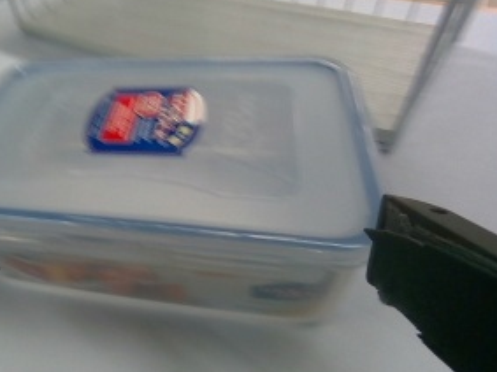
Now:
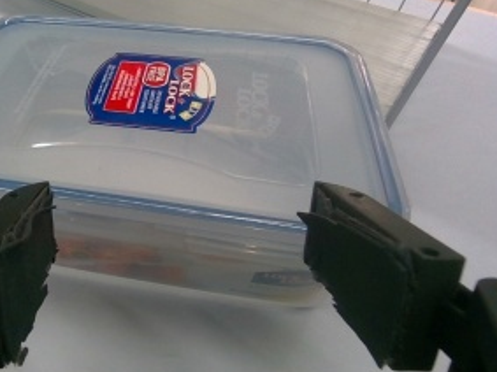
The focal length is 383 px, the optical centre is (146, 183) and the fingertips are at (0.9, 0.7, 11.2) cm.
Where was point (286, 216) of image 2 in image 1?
[273, 229]
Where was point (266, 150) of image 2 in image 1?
[252, 167]
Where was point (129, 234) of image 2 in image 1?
[122, 254]
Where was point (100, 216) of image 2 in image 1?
[95, 239]
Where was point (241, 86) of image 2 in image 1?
[228, 109]
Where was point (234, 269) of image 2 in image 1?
[229, 284]
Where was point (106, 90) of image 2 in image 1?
[102, 122]
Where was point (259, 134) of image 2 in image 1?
[245, 153]
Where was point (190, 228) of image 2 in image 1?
[175, 245]
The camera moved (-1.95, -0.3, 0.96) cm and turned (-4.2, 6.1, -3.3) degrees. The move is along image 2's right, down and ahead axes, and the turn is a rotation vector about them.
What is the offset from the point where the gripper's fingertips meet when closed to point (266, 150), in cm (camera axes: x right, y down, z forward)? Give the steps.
Same point in image 1: (252, 167)
Lens distortion: small
Without the rotation = (252, 167) rotated by (4.2, -6.1, 3.3) degrees = (211, 144)
Disparity in x = 211 - 266 = -55 px
Pixels from centre = 211 - 146 = 65 px
Depth = (focal length × move right - pixels from centre × move ahead) / disparity = (383 × (-1.95) - 65 × 0.96) / (-55) = (-746.85 - 62.4) / (-55) = -809.25 / (-55) = 14.7 cm
Right of the camera = (x - centre x) × depth / focal length = (266 - 146) × 14.7 / 383 = 4.6 cm
Down from the camera = (y - centre y) × depth / focal length = (150 - 183) × 14.7 / 383 = -1.3 cm
From the fingertips = (right, down, depth) - fingertips = (4.6, -1.3, 14.7) - (0.9, 0.7, 11.2) = (3.7, -2.0, 3.5) cm
Between the fingers? no
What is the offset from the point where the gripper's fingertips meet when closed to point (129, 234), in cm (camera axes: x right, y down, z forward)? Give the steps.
Same point in image 1: (122, 254)
Lens distortion: small
Without the rotation = (122, 254) rotated by (4.2, -6.1, 3.3) degrees = (78, 223)
Disparity in x = 78 - 129 = -51 px
Pixels from centre = 78 - 146 = -68 px
Depth = (focal length × move right - pixels from centre × move ahead) / disparity = (383 × (-1.95) - (-68) × 0.96) / (-51) = (-746.85 - (-65.28)) / (-51) = -681.57 / (-51) = 13.4 cm
Right of the camera = (x - centre x) × depth / focal length = (129 - 146) × 13.4 / 383 = -0.6 cm
Down from the camera = (y - centre y) × depth / focal length = (234 - 183) × 13.4 / 383 = 1.8 cm
From the fingertips = (right, down, depth) - fingertips = (-0.6, 1.8, 13.4) - (0.9, 0.7, 11.2) = (-1.5, 1.1, 2.2) cm
Between the fingers? no
